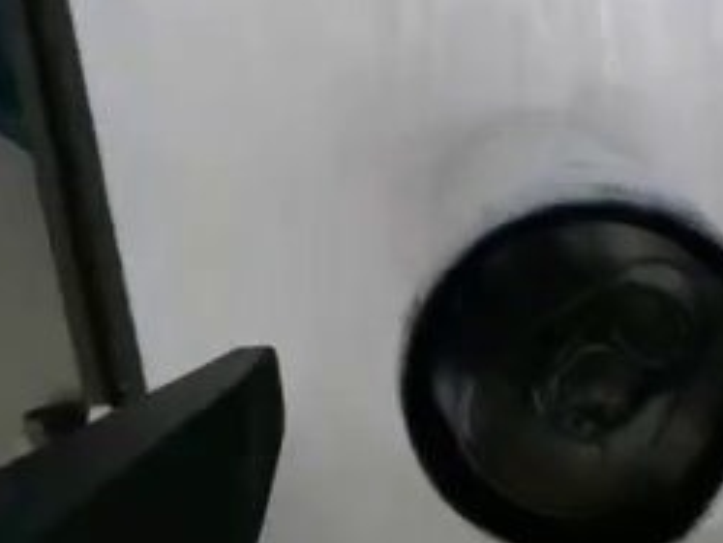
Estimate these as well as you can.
From this vantage point, how far off is pixel column 338, row 164?
approx. 29.2 centimeters
How much distance separates the camera from pixel column 407, row 53?
approx. 28.2 centimeters
What distance is pixel column 521, row 13 from the camera at?
approx. 27.5 centimeters
Distance of pixel column 105, row 230 from the lens?
approx. 30.8 centimeters
Find the real distance, not the image one, between pixel column 407, row 53 and pixel column 373, row 541.
approx. 15.8 centimeters
Looking at this photo, what's the depth of pixel column 373, row 541?
approx. 31.8 centimeters
